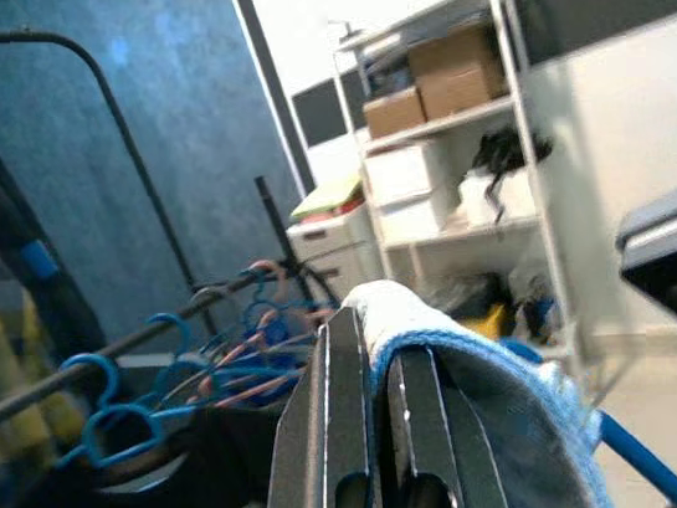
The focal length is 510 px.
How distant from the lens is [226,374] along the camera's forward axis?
2.079 ft

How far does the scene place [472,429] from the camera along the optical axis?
0.072m

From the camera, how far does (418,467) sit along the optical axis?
0.216 ft

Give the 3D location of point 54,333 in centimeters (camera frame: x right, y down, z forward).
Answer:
(-35.5, 9.9, 61.9)

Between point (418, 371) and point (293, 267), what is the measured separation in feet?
2.359

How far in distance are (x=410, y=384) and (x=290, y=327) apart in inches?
27.88

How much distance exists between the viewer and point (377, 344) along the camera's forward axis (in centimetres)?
8.4

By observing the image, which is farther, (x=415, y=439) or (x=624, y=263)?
(x=624, y=263)

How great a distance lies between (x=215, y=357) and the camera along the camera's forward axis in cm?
68.8

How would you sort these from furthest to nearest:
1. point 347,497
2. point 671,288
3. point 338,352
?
point 671,288, point 338,352, point 347,497

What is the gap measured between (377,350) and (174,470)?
0.560 metres

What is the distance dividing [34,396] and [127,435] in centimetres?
11.5

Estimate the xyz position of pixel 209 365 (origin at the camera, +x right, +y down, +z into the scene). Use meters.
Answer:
(-0.161, 0.139, 0.623)

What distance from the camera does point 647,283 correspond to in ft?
0.568

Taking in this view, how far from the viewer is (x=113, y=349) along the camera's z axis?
22.39 inches

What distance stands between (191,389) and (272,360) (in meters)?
0.126

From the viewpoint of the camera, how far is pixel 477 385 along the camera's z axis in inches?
3.45

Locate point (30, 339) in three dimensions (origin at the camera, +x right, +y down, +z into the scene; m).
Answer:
(-0.372, 0.103, 0.597)

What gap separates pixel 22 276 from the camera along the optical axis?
622mm

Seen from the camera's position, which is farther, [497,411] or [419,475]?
[497,411]

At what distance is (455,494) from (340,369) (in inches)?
0.99

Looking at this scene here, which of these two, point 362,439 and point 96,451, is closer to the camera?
point 362,439

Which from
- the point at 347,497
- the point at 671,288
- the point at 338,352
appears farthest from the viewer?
the point at 671,288
